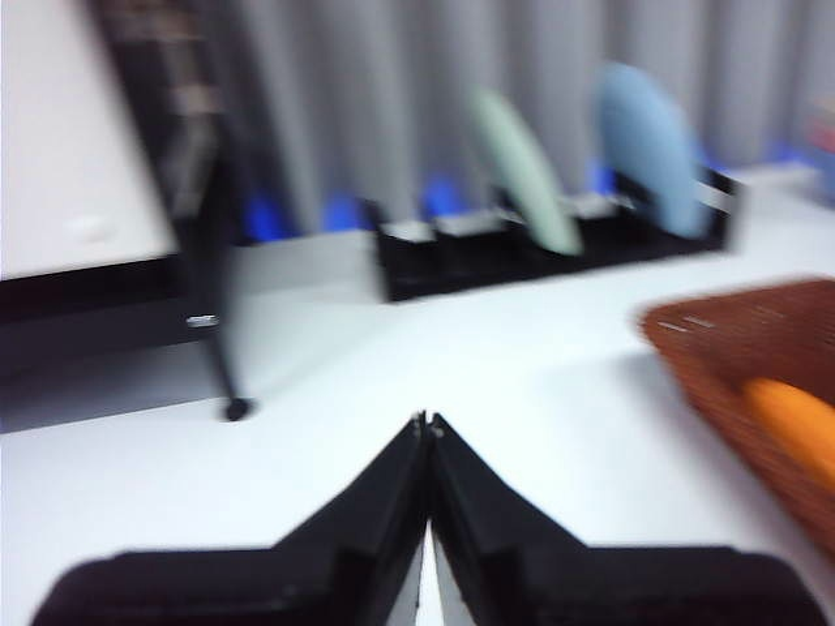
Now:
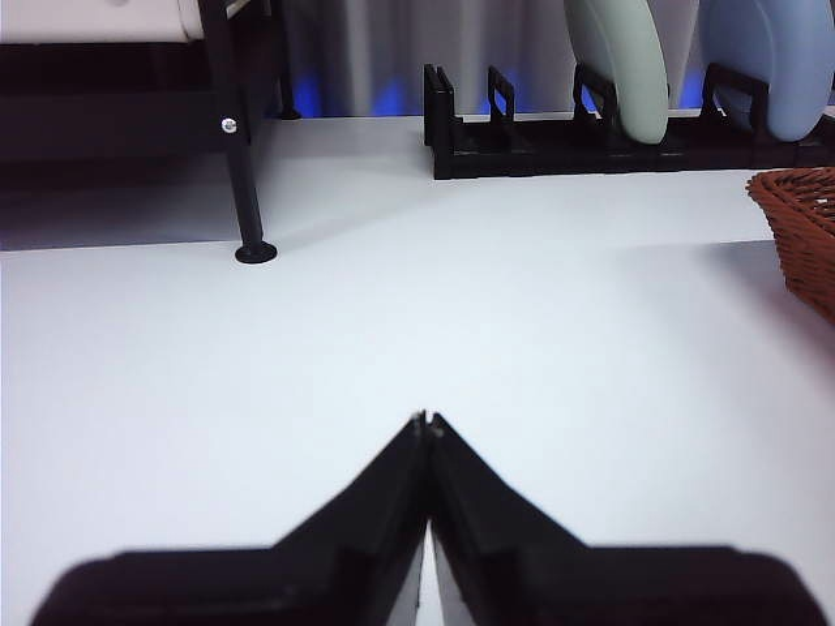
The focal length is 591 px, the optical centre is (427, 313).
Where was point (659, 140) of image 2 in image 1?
[570, 250]
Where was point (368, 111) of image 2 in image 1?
[320, 226]
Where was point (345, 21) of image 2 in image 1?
[291, 159]
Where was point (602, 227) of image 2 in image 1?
[528, 341]
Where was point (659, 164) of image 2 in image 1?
[575, 267]
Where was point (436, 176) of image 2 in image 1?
[388, 298]
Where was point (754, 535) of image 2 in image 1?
out of view
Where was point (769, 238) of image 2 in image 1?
hidden
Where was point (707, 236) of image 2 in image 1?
[615, 341]
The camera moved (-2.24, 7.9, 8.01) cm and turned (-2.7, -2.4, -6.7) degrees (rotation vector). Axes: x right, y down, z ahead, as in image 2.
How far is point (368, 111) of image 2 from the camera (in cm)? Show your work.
In image 1: (320, 226)
Lens distortion: small
Corrected for the turn = (320, 226) rotated by (2.7, 2.4, 6.7) degrees = (357, 188)
Shift in y = 188 - 111 = 77 px
Pixels from centre = 188 - 313 = -125 px
Depth = (focal length * move down - pixels from centre * move ahead) / shift = (591 * 7.9 - (-125) * 8.01) / 77 = (4668.9 - (-1001.25)) / 77 = 5670.15 / 77 = 73.6 cm
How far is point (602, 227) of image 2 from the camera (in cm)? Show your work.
In image 1: (528, 341)
Lens distortion: small
Corrected for the turn = (528, 341) rotated by (2.7, 2.4, 6.7) degrees = (551, 326)
Shift in y = 326 - 227 = 99 px
Pixels from centre = 326 - 313 = 13 px
Depth = (focal length * move down - pixels from centre * move ahead) / shift = (591 * 7.9 - 13 * 8.01) / 99 = (4668.9 - 104.13) / 99 = 4564.77 / 99 = 46.1 cm
